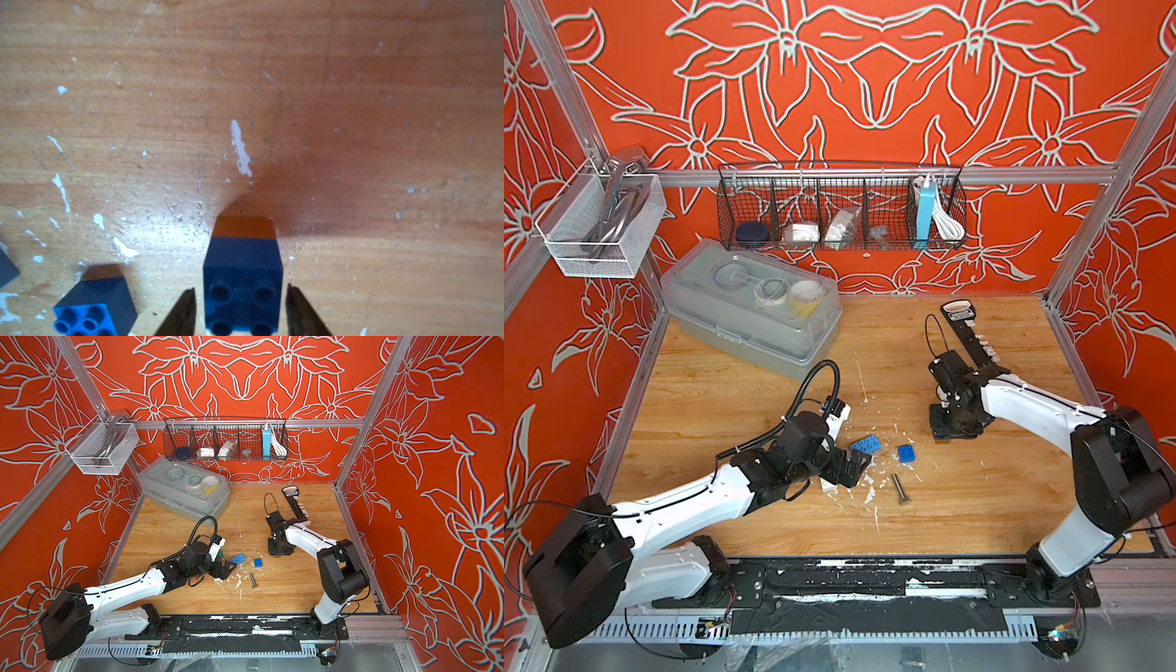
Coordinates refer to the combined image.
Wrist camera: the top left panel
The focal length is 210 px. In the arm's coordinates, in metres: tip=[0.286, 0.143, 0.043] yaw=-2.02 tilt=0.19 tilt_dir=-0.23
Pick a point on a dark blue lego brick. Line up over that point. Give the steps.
Dark blue lego brick: pixel (243, 290)
Going straight down, the gripper lands at: (242, 299)
Gap right in the picture ≈ 0.002 m
Gap up in the picture ≈ 0.013 m
Picture right, in the arm's axes = (cos(yaw), sin(yaw)) = (cos(-2.02), sin(-2.02)) = (-0.434, -0.901)
Picture up, in the arm's axes = (-sin(yaw), cos(yaw)) = (0.901, -0.434)
Move = gap right * picture right + gap up * picture up = 0.002 * (-0.434, -0.901) + 0.013 * (0.901, -0.434) = (0.011, -0.007) m
Target = tip + move = (0.286, 0.143) + (0.011, -0.007) = (0.297, 0.136) m
Distance to move = sqrt(0.011^2 + (-0.007)^2) = 0.013 m
Lined up already (within 0.02 m)? 0.013 < 0.02, so yes
